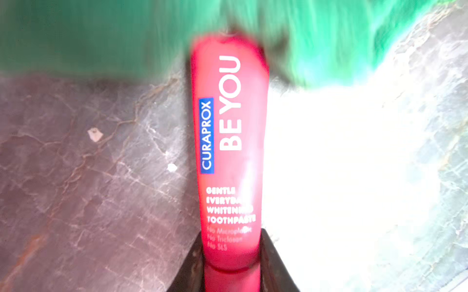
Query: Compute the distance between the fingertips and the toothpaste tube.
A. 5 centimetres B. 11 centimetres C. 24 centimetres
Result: A
